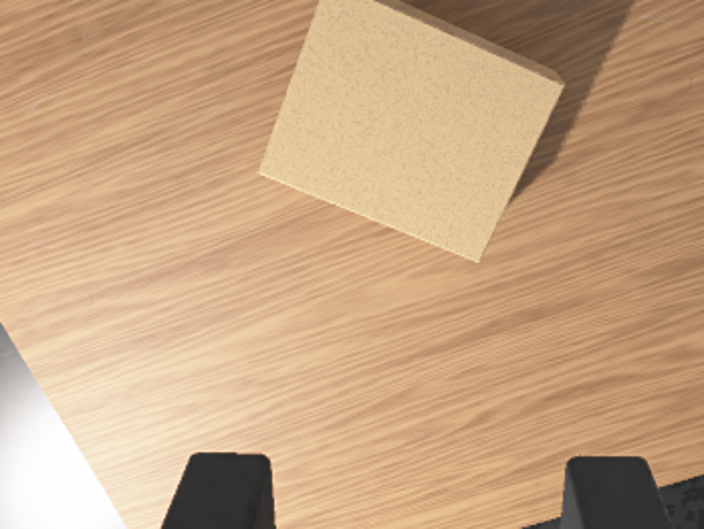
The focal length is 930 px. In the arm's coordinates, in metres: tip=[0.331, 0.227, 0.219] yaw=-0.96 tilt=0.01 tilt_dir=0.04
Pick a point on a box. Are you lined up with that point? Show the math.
Box: pixel (408, 118)
Going straight down, the gripper lands at: (418, 122)
Error right in the picture ≈ -0.004 m
Error up in the picture ≈ 0.001 m
Picture right, in the arm's axes = (cos(yaw), sin(yaw)) = (cos(-0.96), sin(-0.96)) = (0.574, -0.819)
Picture up, in the arm's axes = (-sin(yaw), cos(yaw)) = (0.819, 0.574)
Move = error right × picture right + error up × picture up = -0.004 × (0.574, -0.819) + 0.001 × (0.819, 0.574) = (-0.001, 0.004) m
Target = tip + move = (0.331, 0.227) + (-0.001, 0.004) = (0.330, 0.231) m
Distance to move = √((-0.001)² + 0.004²) = 0.004 m
Lined up (within 0.02 m)? 0.004 < 0.02, so yes
